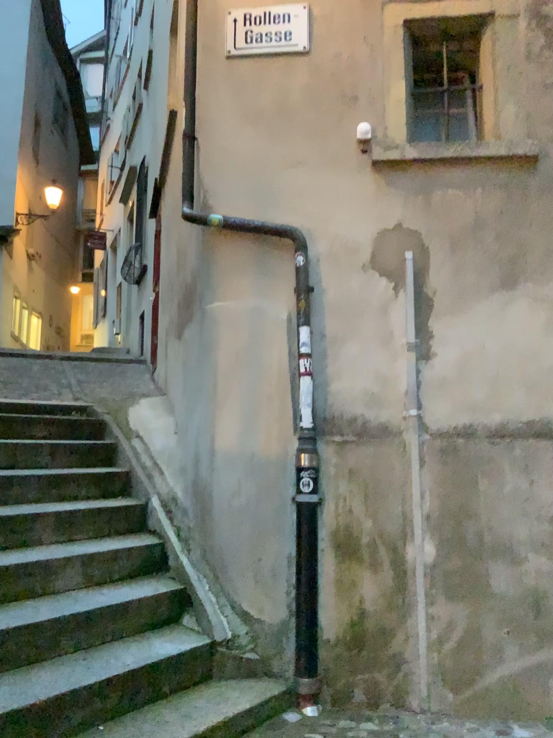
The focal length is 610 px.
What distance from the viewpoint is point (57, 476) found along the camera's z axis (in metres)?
3.93

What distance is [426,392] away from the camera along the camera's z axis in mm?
3205

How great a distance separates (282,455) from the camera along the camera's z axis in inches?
126

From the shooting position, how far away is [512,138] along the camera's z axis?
11.3 feet

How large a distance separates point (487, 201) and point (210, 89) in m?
1.76

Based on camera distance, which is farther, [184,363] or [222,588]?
[184,363]

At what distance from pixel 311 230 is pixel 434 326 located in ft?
2.87

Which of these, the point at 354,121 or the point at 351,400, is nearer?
the point at 351,400

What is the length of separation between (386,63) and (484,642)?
3136mm

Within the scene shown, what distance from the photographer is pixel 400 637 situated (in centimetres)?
292

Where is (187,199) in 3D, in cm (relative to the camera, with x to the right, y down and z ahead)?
(-53, -98, 371)

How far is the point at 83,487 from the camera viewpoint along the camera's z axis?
3936 mm

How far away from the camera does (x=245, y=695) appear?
2.73 metres

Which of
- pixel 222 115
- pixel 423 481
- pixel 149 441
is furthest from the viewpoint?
pixel 149 441

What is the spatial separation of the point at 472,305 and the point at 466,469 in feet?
2.89

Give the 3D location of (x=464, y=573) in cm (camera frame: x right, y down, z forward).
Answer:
(91, 103, 297)

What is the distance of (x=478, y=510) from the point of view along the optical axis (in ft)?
9.94

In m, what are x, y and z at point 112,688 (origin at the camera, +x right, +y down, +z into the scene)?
(-0.67, 1.34, 2.50)

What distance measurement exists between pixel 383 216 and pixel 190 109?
137 cm

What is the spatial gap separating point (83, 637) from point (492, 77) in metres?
3.66

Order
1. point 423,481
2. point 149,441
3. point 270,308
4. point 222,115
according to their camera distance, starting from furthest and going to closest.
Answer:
point 149,441 > point 222,115 > point 270,308 > point 423,481

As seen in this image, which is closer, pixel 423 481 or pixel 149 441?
pixel 423 481

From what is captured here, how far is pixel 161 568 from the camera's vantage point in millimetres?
3436
